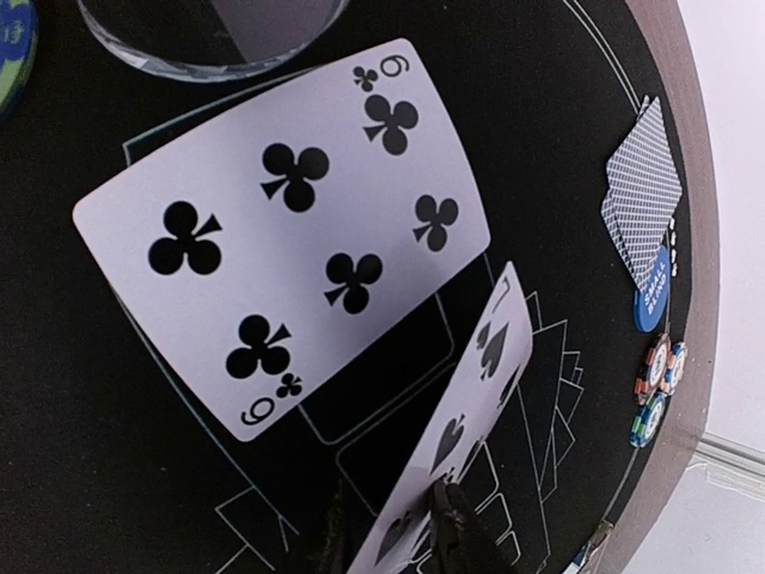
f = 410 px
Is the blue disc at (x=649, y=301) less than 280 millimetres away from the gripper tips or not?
Yes.
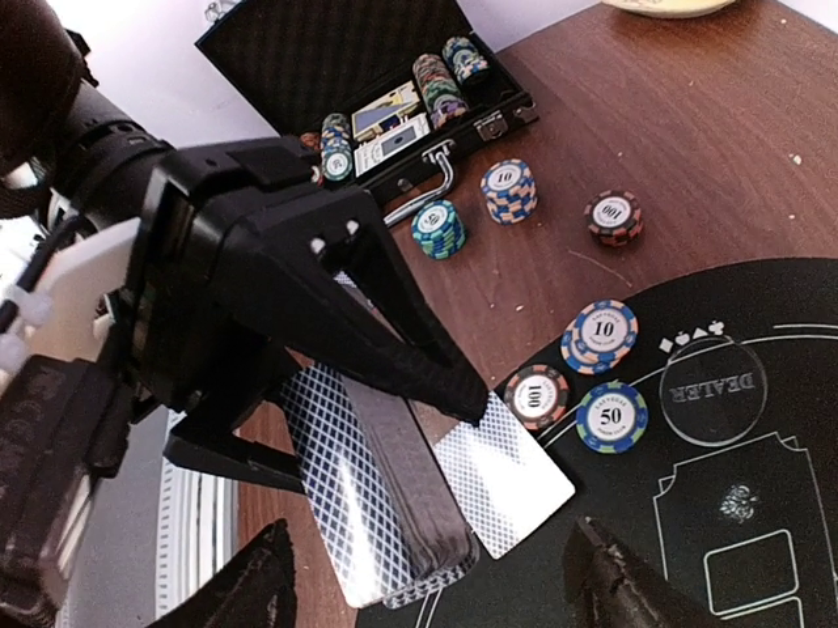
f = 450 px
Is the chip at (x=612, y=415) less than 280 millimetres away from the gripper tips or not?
Yes.
